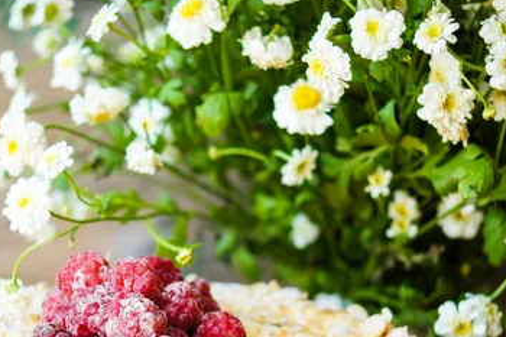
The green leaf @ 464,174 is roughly 19 millimeters across.
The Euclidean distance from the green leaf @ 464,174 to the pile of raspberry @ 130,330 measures 147 millimeters.
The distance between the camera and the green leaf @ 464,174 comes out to 539 millimeters.
